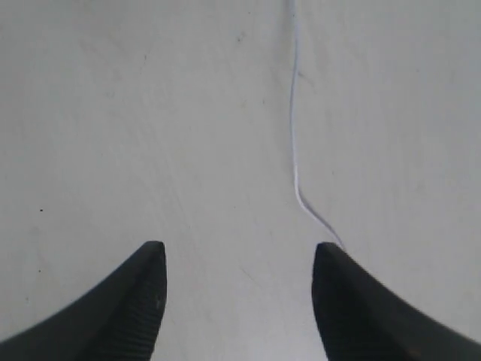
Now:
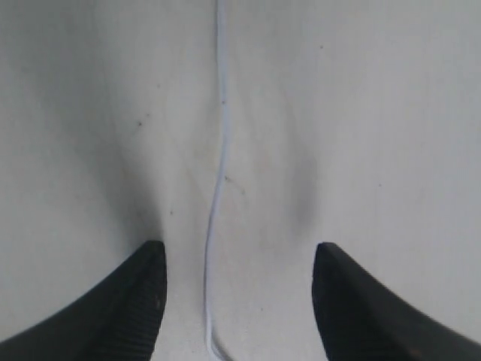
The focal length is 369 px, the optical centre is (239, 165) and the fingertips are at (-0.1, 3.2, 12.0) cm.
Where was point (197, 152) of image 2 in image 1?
[277, 57]
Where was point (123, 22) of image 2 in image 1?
out of view
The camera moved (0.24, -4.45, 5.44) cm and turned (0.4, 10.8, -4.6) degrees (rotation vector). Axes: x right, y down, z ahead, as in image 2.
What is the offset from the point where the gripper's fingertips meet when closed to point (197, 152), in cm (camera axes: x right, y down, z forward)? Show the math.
In image 1: (277, 57)
Lens distortion: small
Corrected for the turn = (277, 57) rotated by (-0.4, -10.8, 4.6) degrees = (216, 61)
Shift in y = 61 - 152 = -91 px
Pixels from centre = 61 - 165 = -104 px
Depth = (focal length · move down - pixels from centre · move ahead) / shift = (369 · (-4.45) - (-104) · 5.44) / (-91) = (-1642.05 - (-565.76)) / (-91) = -1076.29 / (-91) = 11.8 cm
Right of the camera = (x - centre x) · depth / focal length = (197 - 239) · 11.8 / 369 = -1.3 cm
Down from the camera = (y - centre y) · depth / focal length = (152 - 165) · 11.8 / 369 = -0.4 cm
Offset = (right, down, depth) - fingertips = (-1.3, -0.4, 11.8) - (-0.1, 3.2, 12.0) = (-1.2, -3.6, -0.2) cm
If I closed now, would that point be between the fingertips? no
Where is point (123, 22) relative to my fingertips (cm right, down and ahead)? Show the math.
In image 1: out of view, so can't triangulate
Depth by eye ≈ 10.6 cm
Right of the camera = (x - centre x) · depth / focal length = (123 - 239) · 10.6 / 369 = -3.3 cm
Down from the camera = (y - centre y) · depth / focal length = (22 - 165) · 10.6 / 369 = -4.1 cm
Offset = (right, down, depth) - fingertips = (-3.3, -4.1, 10.6) - (-0.1, 3.2, 12.0) = (-3.2, -7.3, -1.4) cm
If I closed now, would that point be between the fingertips? no
